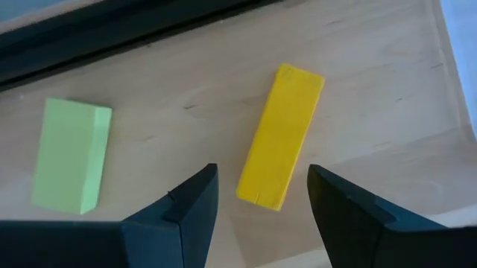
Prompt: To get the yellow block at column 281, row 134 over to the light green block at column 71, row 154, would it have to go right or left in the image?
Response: left

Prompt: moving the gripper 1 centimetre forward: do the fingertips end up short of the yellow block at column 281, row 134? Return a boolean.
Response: true

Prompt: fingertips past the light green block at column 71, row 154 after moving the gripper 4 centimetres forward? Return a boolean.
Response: true

